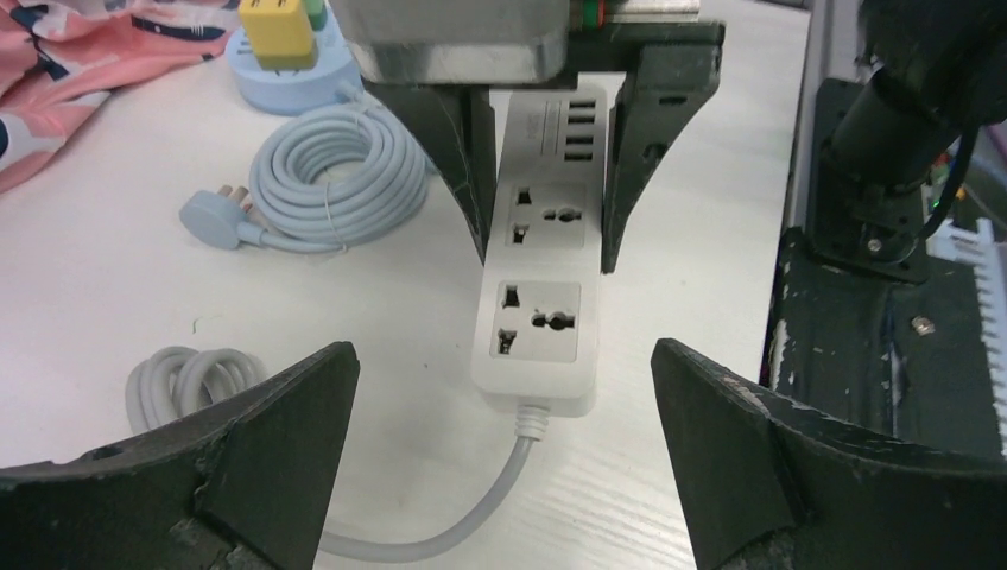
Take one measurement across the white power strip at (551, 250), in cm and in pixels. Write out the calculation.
Actual size ≈ 4.7 cm
Edges: (488, 247), (600, 253)
Size in the image = √((600 - 488)² + (253 - 247)²) = 112 px
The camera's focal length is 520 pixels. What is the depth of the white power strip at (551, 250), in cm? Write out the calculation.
Depth = focal length · actual size / size in the image = 520 · 4.7 / 112 = 21.8 cm
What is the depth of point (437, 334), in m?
0.29
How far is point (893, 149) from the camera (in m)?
0.32
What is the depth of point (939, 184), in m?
0.36
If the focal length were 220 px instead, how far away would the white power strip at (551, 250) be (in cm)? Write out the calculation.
Depth = focal length · actual size / size in the image = 220 · 4.7 / 112 = 9.2 cm
